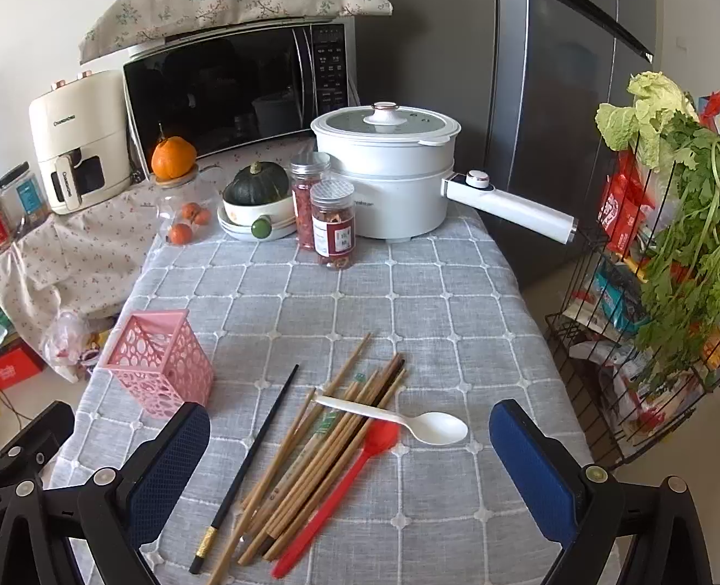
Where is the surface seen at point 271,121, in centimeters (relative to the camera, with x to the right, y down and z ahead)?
(-17.9, -35.6, 61.7)

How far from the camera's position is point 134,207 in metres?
0.596

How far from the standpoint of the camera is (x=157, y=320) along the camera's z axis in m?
0.296

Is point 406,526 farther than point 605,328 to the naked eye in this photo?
No

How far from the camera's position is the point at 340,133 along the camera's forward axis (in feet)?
1.391

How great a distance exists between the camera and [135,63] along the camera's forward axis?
1.295 feet

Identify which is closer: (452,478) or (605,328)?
(452,478)

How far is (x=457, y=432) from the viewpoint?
0.286 metres

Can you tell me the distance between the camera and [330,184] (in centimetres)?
43.6

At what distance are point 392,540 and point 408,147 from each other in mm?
441

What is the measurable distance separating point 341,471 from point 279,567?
0.346ft

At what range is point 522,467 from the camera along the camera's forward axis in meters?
0.079

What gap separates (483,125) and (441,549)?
0.676m

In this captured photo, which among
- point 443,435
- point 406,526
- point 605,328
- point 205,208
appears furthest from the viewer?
point 205,208

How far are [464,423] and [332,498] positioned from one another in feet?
0.456

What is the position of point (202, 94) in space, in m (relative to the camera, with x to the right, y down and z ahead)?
(-0.294, -0.379, 0.507)

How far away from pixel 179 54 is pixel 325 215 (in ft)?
1.422

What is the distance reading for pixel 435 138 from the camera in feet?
1.352

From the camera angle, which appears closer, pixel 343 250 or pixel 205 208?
pixel 343 250

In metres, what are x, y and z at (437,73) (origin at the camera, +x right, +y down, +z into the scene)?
(0.171, -0.481, 0.612)

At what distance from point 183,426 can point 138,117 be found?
2.081 ft

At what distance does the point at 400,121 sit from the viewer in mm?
470

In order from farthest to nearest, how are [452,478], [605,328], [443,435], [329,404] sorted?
[605,328] → [329,404] → [443,435] → [452,478]
